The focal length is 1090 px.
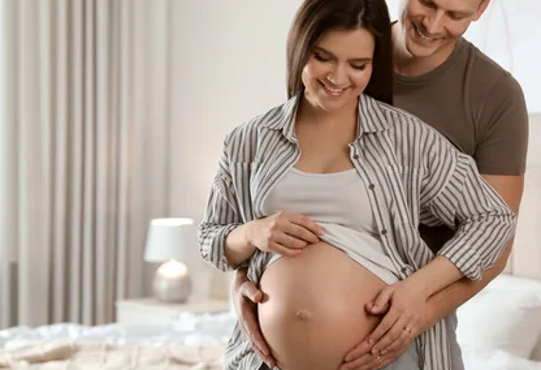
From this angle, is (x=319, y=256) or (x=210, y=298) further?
(x=210, y=298)

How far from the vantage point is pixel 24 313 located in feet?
17.9

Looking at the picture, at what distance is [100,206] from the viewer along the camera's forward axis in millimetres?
5652

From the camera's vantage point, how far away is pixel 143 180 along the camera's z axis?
230 inches

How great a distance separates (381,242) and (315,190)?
0.47 feet

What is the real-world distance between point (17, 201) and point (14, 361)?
2.03 metres

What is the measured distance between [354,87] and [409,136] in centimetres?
13

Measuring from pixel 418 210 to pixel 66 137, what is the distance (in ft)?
13.1

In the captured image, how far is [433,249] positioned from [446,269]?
0.17 metres

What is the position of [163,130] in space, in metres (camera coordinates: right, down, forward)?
(-0.58, -0.29, 5.89)

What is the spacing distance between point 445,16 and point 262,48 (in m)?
3.40

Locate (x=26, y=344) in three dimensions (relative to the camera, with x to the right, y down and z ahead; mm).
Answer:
(-842, 550, 3808)

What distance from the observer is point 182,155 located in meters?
5.81

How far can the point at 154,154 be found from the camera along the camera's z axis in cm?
589

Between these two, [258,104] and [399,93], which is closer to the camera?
[399,93]

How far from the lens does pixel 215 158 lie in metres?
5.59

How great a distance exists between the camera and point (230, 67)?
5460mm

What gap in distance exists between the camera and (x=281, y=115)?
1.91 meters

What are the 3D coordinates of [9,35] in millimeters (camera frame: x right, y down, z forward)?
(-1280, -732, 5392)

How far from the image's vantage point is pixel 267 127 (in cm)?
190
